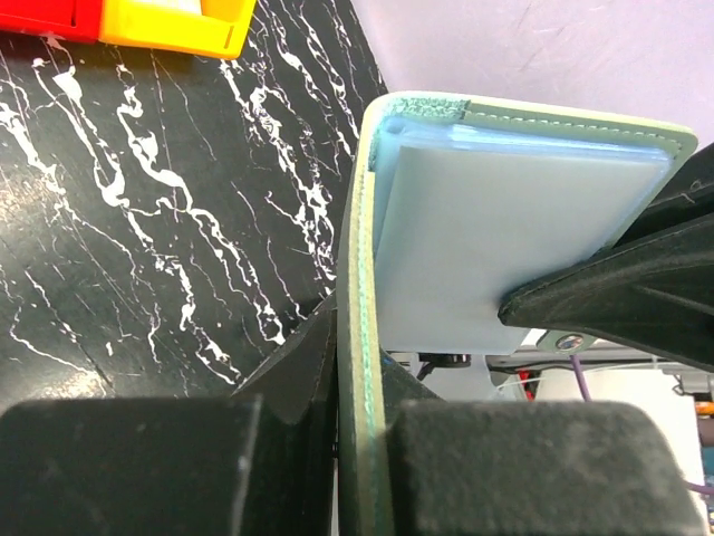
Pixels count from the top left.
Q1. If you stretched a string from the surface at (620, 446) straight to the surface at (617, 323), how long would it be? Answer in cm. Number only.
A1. 13.1

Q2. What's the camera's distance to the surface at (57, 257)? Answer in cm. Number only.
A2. 27.4

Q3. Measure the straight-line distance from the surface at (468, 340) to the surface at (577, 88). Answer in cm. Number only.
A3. 48.7

